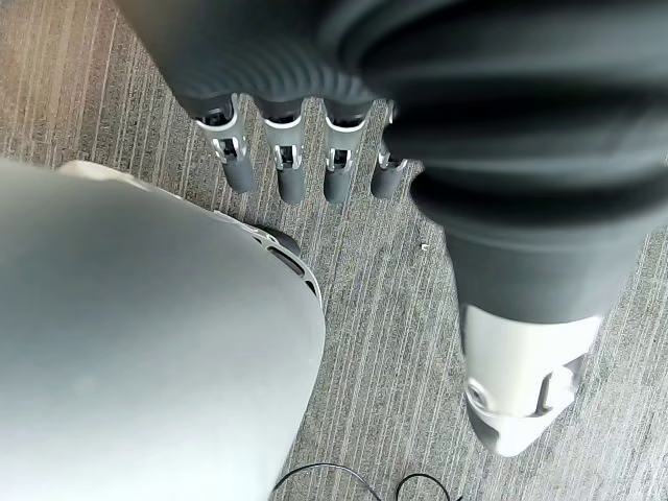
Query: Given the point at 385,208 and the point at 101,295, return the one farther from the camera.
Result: point at 385,208
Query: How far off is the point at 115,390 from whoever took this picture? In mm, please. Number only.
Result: 97
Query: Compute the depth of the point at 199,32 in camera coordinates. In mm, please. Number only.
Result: 69
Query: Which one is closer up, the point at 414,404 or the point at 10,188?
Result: point at 10,188
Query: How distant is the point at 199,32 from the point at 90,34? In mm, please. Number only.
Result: 609
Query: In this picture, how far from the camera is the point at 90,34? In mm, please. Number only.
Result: 478
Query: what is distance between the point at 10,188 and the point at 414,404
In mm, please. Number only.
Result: 593
